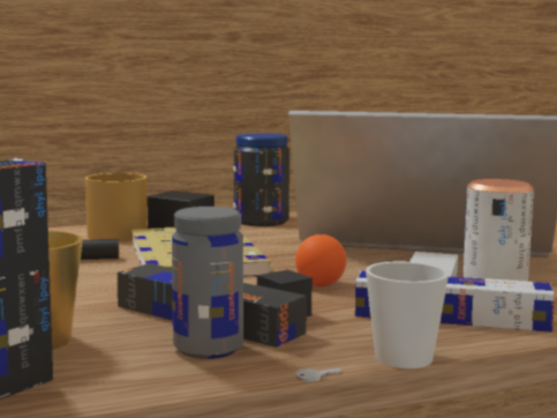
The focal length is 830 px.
Give the depth of the jar at (x=262, y=179) relative to the camera. Answer in inches. Roughly 48.0 in from the viewpoint.
Looking at this photo, is the can at (x=498, y=230) or the point at (x=277, y=176) farther from where the picture was taken? It's the point at (x=277, y=176).
Where along the depth axis is the laptop at (x=420, y=174), counting from the camera, in inches? That's 40.2 in.
Estimate the distance between the camera and the point at (x=426, y=201). Answer in inches. Its depth is about 41.2 in.
